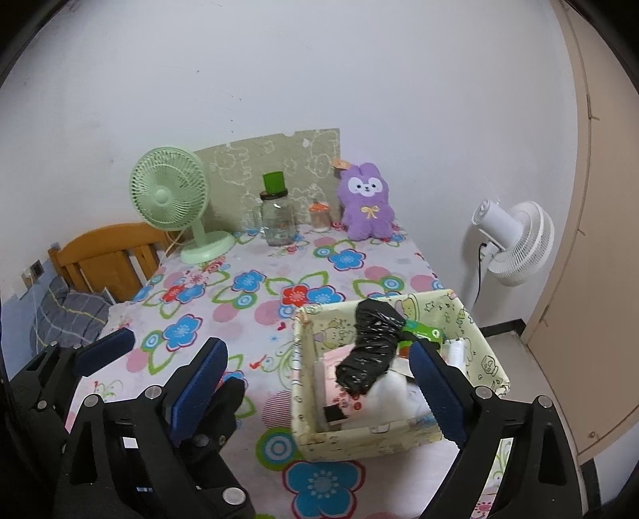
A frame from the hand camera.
Order the point at (180, 344) and the black plastic-wrapped roll at (372, 347) by distance to the camera: which is closest?
=> black plastic-wrapped roll at (372, 347)
In this image, is the point at (175, 401) over 1 inch away from the camera?
=> yes
How much more distant than the point at (238, 469) is the point at (461, 262)? [inches] A rough figure will do. Just the number.
=> 25
camera to the pale yellow patterned fabric box at (399, 437) distance pls
[inches] A rough figure will do. Just the number.
=> 6
Work out whether the point at (258, 122) or the point at (368, 328) is the more distant one.
=> point at (258, 122)
how far away is the floral desk at (248, 280) from the camera in this shot
[inches] A rough figure will do. Just the number.
=> 20
